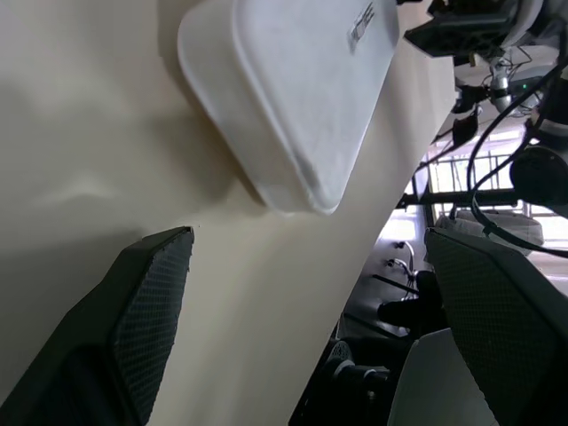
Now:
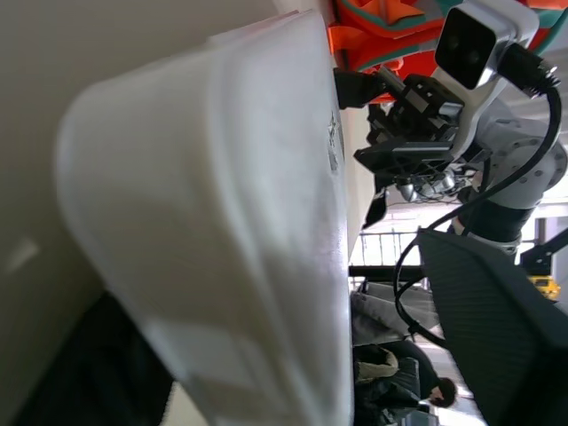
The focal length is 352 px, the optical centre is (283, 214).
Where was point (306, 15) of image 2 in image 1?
out of view
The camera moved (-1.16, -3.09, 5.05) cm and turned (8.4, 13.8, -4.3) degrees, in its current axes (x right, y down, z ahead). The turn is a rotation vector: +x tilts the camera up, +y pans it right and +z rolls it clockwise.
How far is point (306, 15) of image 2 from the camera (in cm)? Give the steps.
In image 1: out of view, so can't triangulate
Depth by eye: about 12.8 cm
